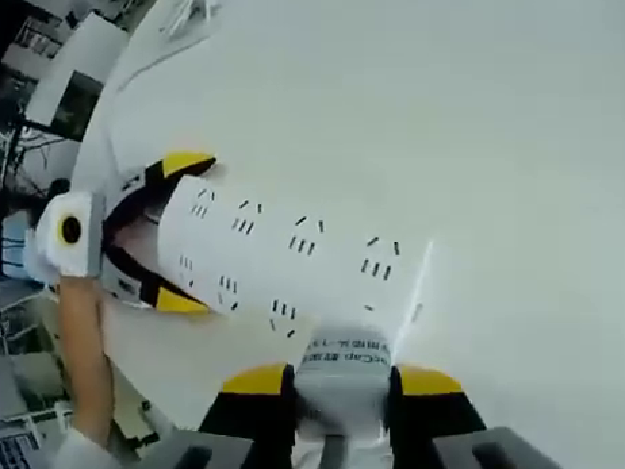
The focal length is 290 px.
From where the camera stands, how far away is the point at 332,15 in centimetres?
21.5

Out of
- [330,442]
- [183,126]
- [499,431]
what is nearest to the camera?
[499,431]

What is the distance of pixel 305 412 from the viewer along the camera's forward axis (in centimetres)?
8.6

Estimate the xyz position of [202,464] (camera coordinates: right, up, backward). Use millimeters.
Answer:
(-28, -54, -48)

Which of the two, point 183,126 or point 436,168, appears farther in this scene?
point 183,126

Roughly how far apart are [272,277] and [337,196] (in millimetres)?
71

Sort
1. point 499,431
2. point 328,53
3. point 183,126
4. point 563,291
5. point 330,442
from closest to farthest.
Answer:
point 499,431, point 330,442, point 563,291, point 328,53, point 183,126

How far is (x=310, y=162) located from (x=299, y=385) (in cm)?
15.6

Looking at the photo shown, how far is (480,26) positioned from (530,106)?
0.286 ft

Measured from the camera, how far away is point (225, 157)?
23.8 cm

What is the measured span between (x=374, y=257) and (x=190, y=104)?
0.26m

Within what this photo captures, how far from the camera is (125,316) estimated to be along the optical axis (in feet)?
0.94

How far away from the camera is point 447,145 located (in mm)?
167

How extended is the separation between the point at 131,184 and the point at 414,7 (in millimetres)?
300

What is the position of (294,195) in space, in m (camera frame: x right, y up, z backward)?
(-0.013, 0.029, -0.207)

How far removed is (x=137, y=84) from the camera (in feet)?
1.13

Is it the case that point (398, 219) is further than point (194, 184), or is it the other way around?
point (194, 184)

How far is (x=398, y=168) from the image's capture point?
0.18 m

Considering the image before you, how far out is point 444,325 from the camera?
0.16 metres

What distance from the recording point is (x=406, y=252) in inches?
5.65

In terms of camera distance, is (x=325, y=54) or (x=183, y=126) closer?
(x=325, y=54)

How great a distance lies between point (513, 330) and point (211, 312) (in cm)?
23.0

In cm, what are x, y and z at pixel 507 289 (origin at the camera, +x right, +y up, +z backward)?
(11.9, -3.3, -14.3)
